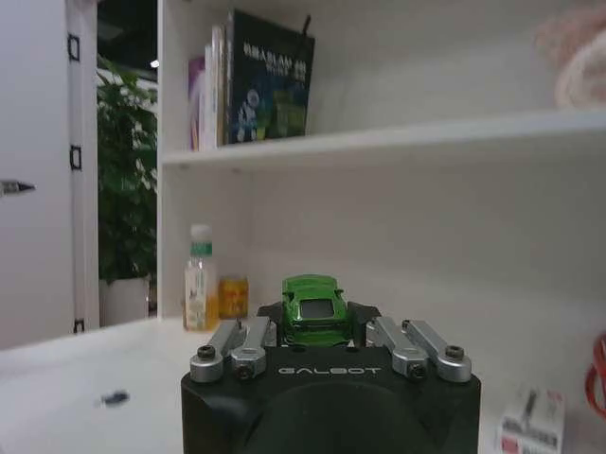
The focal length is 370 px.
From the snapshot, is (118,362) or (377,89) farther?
(377,89)

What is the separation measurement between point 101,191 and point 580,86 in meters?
2.34

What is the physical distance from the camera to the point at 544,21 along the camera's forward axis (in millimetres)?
494

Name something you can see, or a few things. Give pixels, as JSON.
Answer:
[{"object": "car", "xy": [314, 306]}]

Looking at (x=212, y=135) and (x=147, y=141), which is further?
(x=147, y=141)

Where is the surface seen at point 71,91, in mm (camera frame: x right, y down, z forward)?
(-1106, -679, 1796)

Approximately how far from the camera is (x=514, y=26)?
518 mm

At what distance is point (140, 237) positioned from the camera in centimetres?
233.7

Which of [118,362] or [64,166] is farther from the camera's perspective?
[64,166]

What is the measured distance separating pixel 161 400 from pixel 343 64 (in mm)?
641

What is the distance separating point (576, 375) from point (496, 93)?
41.1 centimetres

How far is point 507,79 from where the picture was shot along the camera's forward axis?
528 millimetres

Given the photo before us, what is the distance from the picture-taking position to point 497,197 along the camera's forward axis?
550 mm

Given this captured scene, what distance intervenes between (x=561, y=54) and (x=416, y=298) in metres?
0.41

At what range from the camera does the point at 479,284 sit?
22.61 inches

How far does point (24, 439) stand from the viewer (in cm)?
37.1

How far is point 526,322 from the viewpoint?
0.53m

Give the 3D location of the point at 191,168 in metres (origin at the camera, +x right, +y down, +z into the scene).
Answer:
(-0.229, -0.132, 0.799)
